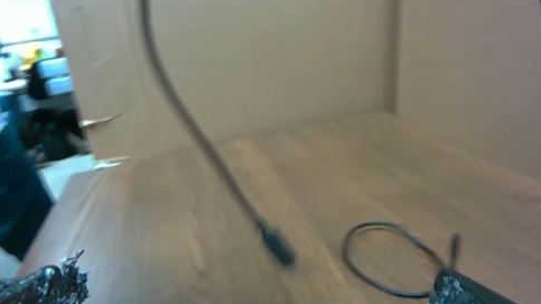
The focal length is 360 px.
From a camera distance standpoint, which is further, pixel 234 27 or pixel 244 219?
pixel 234 27

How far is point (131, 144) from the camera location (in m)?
0.846

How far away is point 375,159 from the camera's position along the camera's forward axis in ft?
2.369

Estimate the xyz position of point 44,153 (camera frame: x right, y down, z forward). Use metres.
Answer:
(-1.807, 0.009, 2.816)

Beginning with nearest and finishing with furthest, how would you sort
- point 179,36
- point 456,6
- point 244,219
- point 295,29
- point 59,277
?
point 59,277, point 244,219, point 456,6, point 179,36, point 295,29

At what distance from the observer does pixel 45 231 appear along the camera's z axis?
0.603 m

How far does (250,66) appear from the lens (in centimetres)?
87.3

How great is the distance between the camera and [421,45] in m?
0.830

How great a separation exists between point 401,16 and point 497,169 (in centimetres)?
44.5

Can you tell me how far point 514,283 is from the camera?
404 mm

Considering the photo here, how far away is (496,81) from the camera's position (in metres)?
0.653

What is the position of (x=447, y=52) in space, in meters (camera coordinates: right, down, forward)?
(0.362, -0.204, 0.756)

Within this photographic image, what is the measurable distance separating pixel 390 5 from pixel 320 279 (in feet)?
2.482

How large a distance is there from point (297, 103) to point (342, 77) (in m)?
0.137

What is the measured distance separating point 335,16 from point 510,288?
0.703m

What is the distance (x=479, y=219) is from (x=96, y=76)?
764mm

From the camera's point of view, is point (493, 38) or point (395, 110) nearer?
point (493, 38)

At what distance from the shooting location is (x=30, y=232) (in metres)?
0.892

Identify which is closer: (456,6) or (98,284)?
(98,284)

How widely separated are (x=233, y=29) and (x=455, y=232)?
0.613 meters

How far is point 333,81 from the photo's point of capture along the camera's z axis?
95.4 cm

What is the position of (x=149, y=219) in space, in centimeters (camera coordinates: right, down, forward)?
(-20.5, 11.3, 60.6)

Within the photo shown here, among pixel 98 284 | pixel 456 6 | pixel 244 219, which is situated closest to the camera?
pixel 98 284
